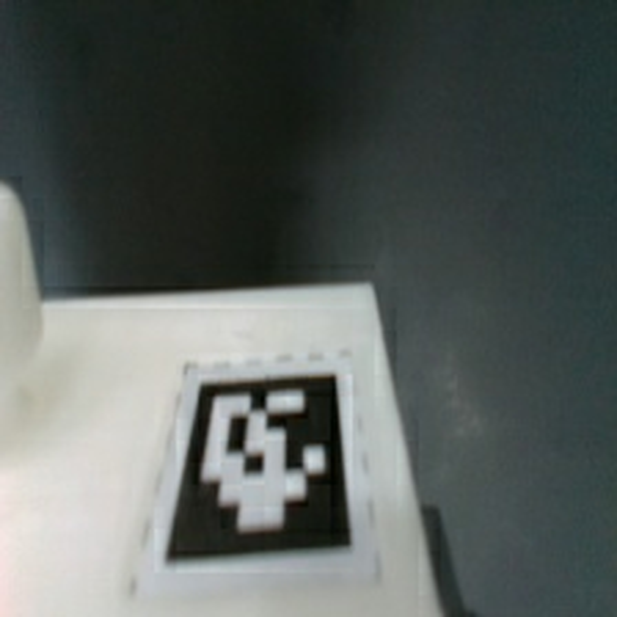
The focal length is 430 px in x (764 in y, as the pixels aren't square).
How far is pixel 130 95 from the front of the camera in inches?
4.60

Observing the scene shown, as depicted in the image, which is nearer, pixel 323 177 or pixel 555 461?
pixel 323 177

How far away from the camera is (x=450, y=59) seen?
0.116 meters

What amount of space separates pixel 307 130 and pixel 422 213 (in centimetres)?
3.6

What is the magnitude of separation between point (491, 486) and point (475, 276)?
4.5cm

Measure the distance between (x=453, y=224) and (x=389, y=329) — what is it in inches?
1.00

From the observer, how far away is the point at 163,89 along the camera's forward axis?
117mm

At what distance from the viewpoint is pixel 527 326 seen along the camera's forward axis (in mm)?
134

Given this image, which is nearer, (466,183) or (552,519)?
(466,183)

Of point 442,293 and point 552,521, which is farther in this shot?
point 552,521

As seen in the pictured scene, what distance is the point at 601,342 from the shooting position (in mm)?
136

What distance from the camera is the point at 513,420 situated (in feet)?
0.465

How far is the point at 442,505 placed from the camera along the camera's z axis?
0.490 ft

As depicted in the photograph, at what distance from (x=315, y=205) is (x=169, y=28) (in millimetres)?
46

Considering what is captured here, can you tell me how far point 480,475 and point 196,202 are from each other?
104 mm

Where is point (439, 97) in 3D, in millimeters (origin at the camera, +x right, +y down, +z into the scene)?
(34, -31, 118)

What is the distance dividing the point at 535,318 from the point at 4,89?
0.511 feet

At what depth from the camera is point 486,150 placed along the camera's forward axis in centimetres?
12.1

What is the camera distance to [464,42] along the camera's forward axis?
0.115 meters

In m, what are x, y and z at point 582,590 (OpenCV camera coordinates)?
(0.098, 0.059, 0.159)

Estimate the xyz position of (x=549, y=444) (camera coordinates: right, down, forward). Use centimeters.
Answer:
(7.8, 2.6, 14.4)
